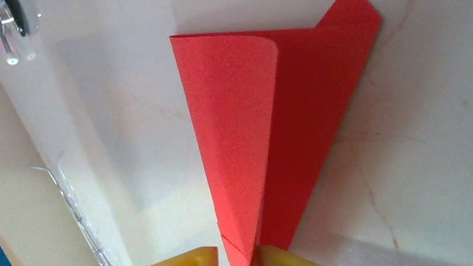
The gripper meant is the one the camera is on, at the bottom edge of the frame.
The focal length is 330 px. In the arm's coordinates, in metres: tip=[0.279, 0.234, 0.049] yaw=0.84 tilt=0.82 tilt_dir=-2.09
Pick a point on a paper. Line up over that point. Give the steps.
Paper: at (285, 110)
Spot straight below the gripper: (297, 213)
Offset right in the image: about -0.007 m
Offset up in the image: about 0.037 m
Image right, in the arm's axes = (cos(yaw), sin(yaw)) = (cos(0.84), sin(0.84)) = (0.667, 0.745)
Image up, in the arm's axes = (-sin(yaw), cos(yaw)) = (-0.745, 0.667)
Move = offset right * image right + offset up * image up = -0.007 * (0.667, 0.745) + 0.037 * (-0.745, 0.667) = (-0.032, 0.019) m
New position = tip + move = (0.279, 0.234) + (-0.032, 0.019) = (0.247, 0.253) m
Distance to move = sqrt((-0.032)^2 + 0.019^2) = 0.037 m
Lined up before the move (within 0.02 m)? 0.037 >= 0.02, so no
